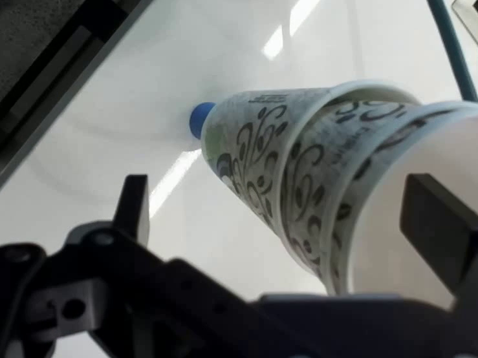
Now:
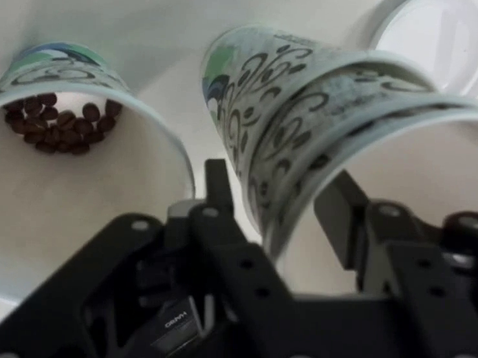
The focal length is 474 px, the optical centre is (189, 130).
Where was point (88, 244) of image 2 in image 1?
on the gripper
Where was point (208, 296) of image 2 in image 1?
on the gripper
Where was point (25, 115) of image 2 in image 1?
out of view
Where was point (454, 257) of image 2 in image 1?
on the gripper
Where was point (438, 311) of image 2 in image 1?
on the gripper
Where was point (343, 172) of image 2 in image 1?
on the gripper
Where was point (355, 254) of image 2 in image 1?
on the gripper
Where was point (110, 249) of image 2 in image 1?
on the gripper
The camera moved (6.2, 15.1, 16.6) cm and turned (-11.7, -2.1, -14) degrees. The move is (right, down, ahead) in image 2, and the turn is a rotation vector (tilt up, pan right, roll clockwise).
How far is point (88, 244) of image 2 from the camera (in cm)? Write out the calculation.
Match in image 1: it moves with the camera, so can't triangulate
Depth ≈ 11.2 cm
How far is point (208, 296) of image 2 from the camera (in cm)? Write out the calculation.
Match in image 1: it moves with the camera, so can't triangulate
Depth ≈ 10.2 cm
